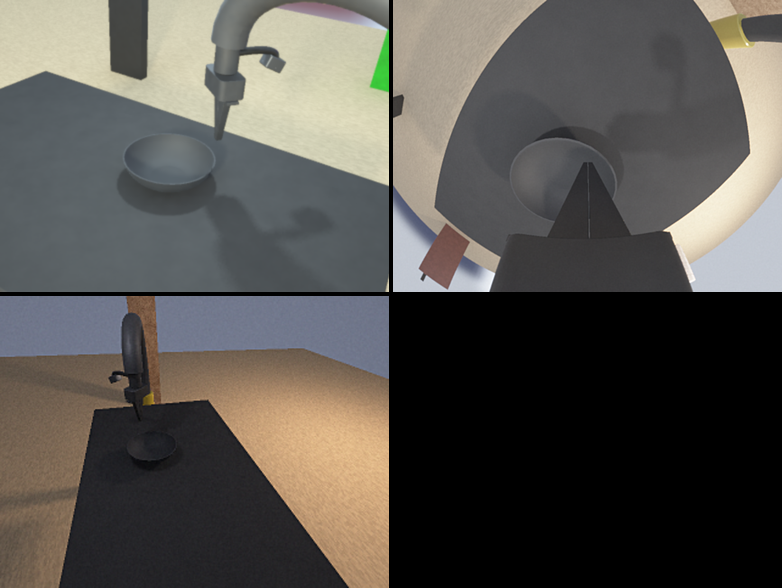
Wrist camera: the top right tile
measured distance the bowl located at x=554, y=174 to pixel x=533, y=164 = 5 cm
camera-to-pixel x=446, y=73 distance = 77 cm
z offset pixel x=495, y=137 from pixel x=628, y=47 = 6 cm
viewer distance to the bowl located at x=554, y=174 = 28 cm
